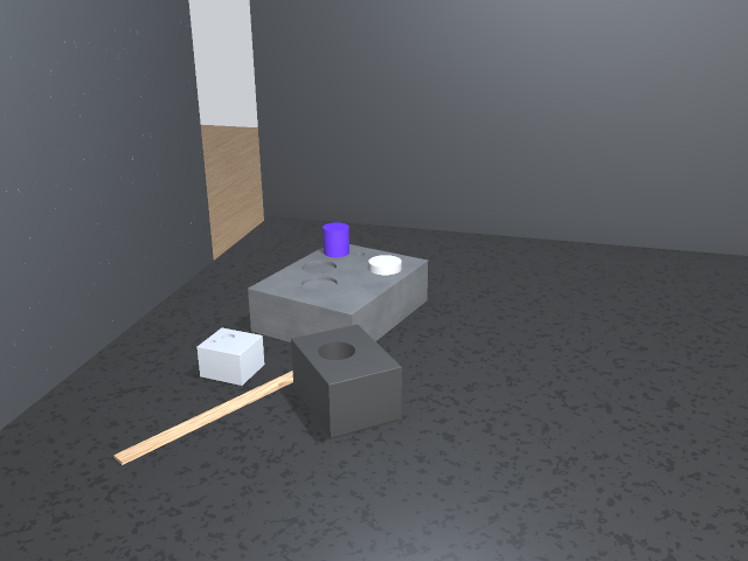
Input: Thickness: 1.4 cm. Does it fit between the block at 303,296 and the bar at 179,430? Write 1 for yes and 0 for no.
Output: 1
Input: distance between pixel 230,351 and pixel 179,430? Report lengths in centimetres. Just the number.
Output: 12.8
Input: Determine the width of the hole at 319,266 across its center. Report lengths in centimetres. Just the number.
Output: 5.2
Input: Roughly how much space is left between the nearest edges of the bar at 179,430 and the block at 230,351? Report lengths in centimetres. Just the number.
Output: 2.3
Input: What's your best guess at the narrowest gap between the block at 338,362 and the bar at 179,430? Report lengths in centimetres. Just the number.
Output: 1.0
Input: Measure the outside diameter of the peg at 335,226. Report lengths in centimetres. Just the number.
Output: 4.0
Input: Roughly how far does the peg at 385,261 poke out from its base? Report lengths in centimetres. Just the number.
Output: 1.2
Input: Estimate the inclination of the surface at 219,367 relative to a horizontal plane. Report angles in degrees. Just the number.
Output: 90
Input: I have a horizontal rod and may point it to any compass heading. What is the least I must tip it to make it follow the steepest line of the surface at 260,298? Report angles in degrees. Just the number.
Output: 89
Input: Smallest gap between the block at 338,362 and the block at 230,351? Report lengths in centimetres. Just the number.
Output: 6.2
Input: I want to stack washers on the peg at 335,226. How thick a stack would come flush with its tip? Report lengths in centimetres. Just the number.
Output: 4.3
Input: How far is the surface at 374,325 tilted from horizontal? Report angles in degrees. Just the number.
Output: 90
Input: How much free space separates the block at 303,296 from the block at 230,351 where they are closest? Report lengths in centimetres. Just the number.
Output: 6.8
